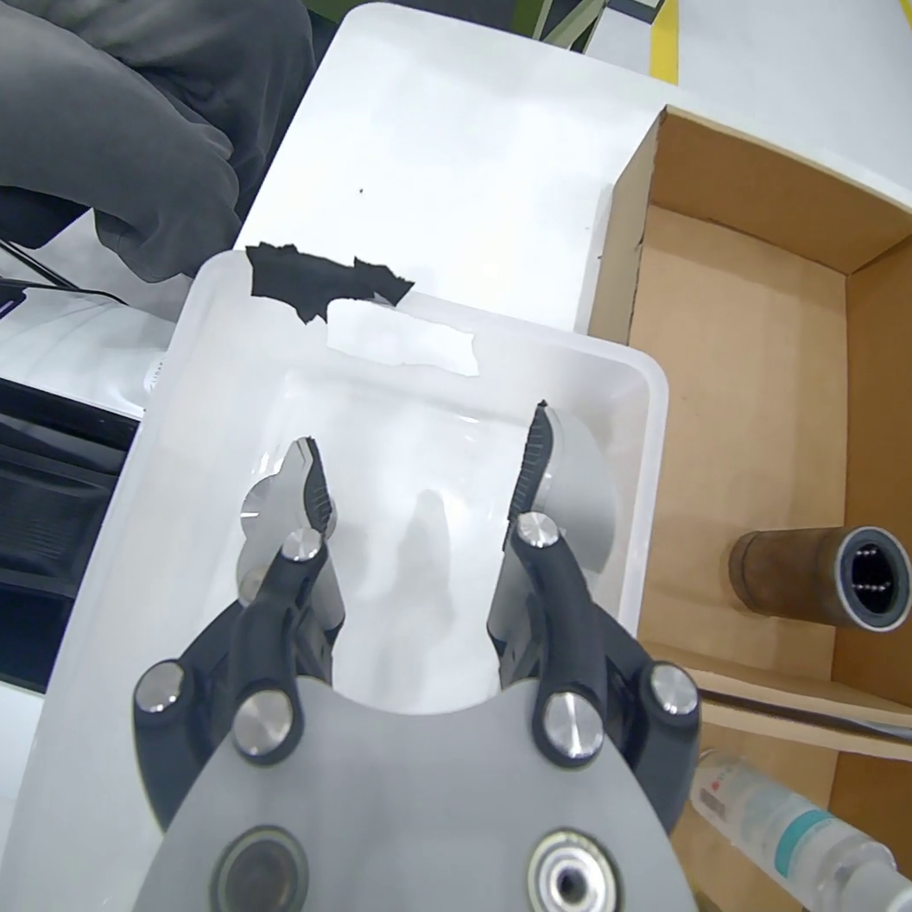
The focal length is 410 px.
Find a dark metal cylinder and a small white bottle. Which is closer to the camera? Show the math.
Dark metal cylinder: pixel (823, 576), depth: about 18.9 cm
Small white bottle: pixel (777, 832), depth: about 16.2 cm
Compare the depths: 16.2 < 18.9
Closer: small white bottle
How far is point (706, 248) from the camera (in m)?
0.30
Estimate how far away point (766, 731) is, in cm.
17.1
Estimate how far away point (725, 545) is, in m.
0.25
